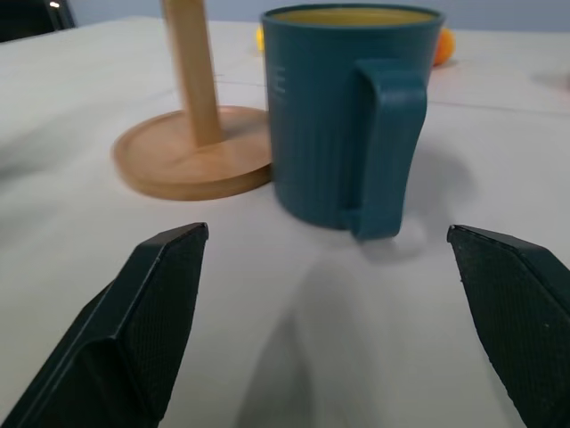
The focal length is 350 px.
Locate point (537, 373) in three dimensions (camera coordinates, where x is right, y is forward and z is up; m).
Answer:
(0.048, 0.065, -0.030)

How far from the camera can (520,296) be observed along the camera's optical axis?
0.231ft

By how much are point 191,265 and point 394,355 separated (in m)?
0.08

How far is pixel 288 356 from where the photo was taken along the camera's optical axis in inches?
4.88

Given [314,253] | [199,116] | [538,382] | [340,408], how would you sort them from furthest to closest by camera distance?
[199,116], [314,253], [340,408], [538,382]

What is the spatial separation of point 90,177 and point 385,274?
0.656 ft

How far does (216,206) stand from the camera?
7.98 inches

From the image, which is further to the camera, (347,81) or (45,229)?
(45,229)

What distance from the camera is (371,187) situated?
14.1cm

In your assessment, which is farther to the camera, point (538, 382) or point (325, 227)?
point (325, 227)

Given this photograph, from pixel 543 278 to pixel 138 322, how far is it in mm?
75

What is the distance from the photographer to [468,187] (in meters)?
0.20

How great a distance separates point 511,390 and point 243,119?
0.25 meters

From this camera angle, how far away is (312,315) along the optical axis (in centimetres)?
13.8

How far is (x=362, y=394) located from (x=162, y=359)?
0.07m

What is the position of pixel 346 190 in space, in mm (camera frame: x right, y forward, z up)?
(31, 162, 11)

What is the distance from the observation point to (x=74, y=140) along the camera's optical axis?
0.29 meters

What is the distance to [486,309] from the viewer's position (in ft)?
0.27

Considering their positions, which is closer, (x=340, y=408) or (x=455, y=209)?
(x=340, y=408)

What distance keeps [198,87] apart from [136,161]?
64 millimetres

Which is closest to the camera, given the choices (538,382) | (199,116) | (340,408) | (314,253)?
(538,382)

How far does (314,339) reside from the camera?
0.423ft

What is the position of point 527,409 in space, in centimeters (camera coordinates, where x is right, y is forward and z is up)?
(4.7, 6.7, -3.7)
